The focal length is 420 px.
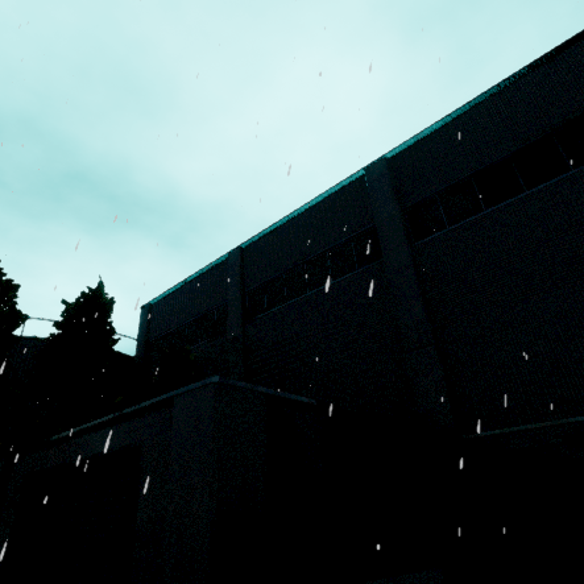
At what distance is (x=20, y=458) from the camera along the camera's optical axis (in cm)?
1000

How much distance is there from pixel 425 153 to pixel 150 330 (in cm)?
1721

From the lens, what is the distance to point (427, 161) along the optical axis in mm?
14759

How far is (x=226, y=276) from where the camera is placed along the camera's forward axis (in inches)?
814

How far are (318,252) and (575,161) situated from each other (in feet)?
28.2

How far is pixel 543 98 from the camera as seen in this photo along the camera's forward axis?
12.7 metres

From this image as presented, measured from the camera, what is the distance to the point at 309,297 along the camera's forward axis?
54.1ft

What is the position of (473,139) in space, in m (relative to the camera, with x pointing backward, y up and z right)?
(-13.83, 4.98, 5.85)

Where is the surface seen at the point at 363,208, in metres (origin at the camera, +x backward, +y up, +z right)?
(-16.05, 3.18, 2.66)

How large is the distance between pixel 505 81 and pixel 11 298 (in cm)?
1892

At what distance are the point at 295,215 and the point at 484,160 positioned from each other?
25.7 feet

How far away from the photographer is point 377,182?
15.7m

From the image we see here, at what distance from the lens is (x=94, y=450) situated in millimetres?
7714

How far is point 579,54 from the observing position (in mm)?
12391

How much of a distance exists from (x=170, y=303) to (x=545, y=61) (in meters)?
19.5

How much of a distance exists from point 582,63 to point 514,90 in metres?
1.72

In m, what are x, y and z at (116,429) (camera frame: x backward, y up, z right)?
(-7.42, -2.42, -3.12)

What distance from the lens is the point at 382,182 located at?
51.0ft
